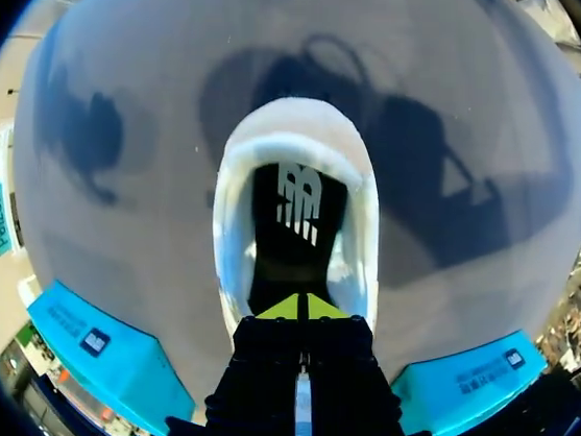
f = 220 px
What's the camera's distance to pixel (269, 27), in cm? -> 13.9 cm
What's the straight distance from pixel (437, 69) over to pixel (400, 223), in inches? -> 6.2 in
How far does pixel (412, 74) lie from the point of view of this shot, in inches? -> 5.6 in
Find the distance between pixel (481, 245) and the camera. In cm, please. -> 18.8 cm
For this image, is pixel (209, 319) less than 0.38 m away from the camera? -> yes
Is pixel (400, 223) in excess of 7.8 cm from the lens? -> yes
